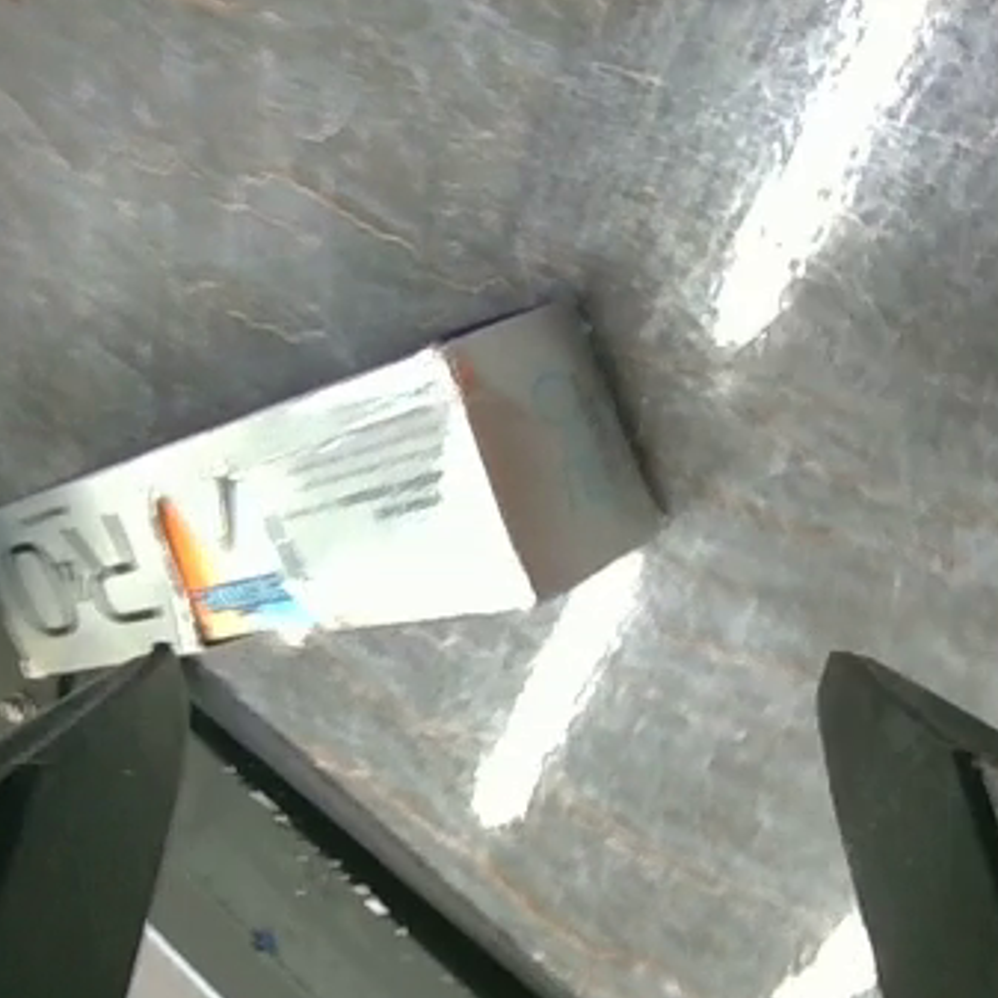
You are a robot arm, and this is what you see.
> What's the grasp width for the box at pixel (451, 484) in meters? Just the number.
0.044
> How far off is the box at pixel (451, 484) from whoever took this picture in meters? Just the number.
0.192
